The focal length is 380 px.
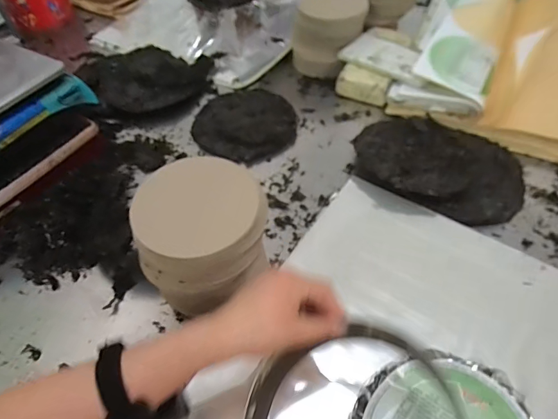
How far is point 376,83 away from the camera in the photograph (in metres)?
0.735

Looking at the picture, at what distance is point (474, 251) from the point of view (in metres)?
0.547

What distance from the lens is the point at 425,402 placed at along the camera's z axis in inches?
14.68

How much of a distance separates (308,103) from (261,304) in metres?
0.529

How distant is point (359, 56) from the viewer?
748 mm

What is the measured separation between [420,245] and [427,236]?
20mm

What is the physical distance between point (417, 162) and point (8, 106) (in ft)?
1.939

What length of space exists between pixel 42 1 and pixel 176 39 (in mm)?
370

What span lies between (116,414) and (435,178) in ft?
1.651

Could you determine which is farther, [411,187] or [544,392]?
[411,187]

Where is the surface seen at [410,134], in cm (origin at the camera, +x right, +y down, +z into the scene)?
(22.6, -12.8, 65.9)

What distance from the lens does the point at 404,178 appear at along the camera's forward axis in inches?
22.39

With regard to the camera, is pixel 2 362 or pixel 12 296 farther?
pixel 12 296

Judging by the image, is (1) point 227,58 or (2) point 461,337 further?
(1) point 227,58

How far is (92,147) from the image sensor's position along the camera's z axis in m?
0.661

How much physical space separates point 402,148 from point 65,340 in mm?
565

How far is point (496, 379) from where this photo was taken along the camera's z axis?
1.252 ft

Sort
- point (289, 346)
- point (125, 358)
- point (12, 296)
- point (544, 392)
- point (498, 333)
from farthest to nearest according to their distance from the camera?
point (12, 296) > point (498, 333) > point (544, 392) > point (289, 346) > point (125, 358)

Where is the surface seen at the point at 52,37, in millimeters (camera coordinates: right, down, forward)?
(-570, -433, 969)

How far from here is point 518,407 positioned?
0.359 m

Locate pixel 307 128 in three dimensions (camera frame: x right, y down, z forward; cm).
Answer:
(5.4, -15.3, 72.8)

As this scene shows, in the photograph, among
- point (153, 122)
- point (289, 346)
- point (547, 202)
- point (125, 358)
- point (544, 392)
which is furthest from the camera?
point (153, 122)

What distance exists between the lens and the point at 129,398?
302mm
